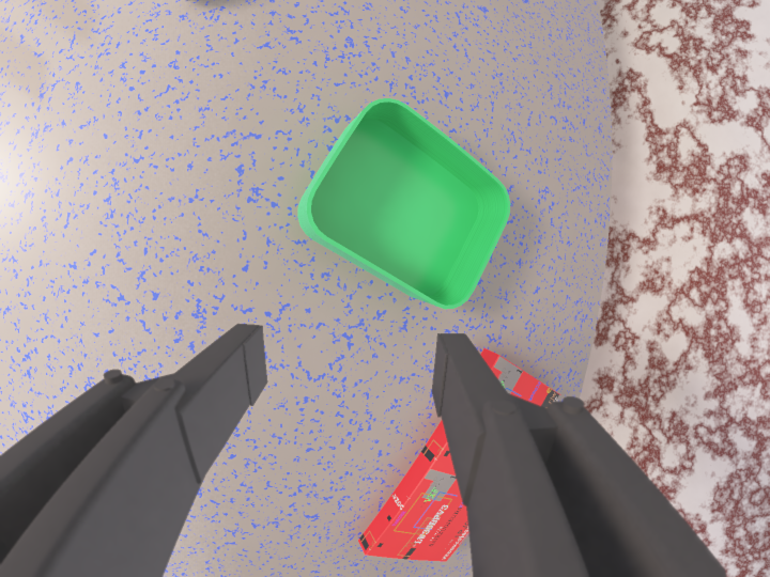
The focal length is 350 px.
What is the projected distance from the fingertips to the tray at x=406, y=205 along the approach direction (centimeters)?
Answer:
13 centimetres
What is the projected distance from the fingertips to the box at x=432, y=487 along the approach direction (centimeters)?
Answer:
10 centimetres
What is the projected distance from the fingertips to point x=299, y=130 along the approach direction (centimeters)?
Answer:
12 centimetres
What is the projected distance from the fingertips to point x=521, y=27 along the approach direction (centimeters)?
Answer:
20 centimetres
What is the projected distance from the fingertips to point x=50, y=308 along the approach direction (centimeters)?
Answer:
4 centimetres
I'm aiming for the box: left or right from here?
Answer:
right
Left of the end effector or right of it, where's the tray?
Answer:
right
